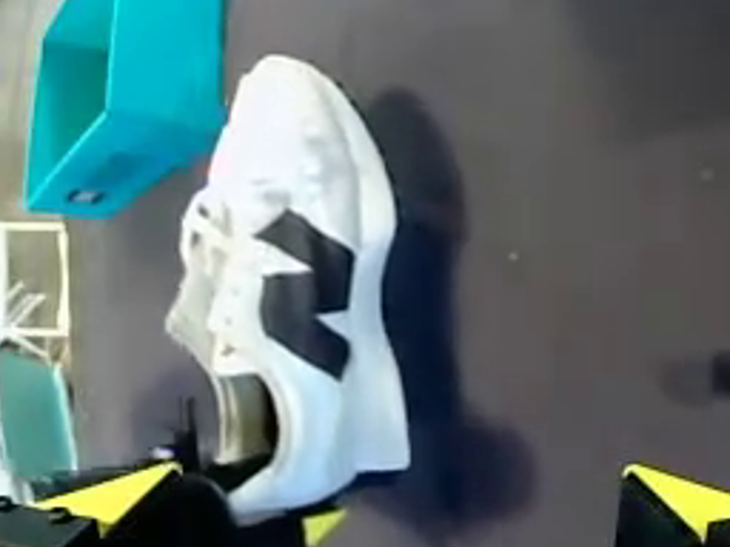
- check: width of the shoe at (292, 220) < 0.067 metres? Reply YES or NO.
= NO
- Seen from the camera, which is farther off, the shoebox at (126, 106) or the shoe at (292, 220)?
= shoebox
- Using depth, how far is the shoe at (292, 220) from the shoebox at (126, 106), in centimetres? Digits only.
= 32.0
